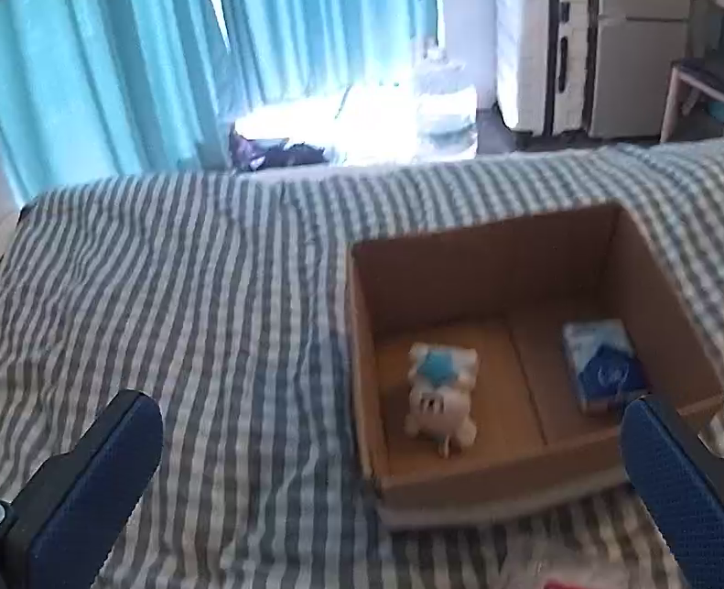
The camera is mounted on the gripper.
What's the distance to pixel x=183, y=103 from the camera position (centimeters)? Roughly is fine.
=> Estimated at 170 centimeters.
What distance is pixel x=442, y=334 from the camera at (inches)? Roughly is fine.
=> About 18 inches from the camera.
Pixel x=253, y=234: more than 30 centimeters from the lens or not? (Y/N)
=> Y
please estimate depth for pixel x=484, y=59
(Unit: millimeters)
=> Roughly 2193 millimeters.
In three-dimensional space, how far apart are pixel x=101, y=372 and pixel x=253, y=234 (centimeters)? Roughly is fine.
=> About 23 centimeters apart.
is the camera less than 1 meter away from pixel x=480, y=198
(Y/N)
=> Y
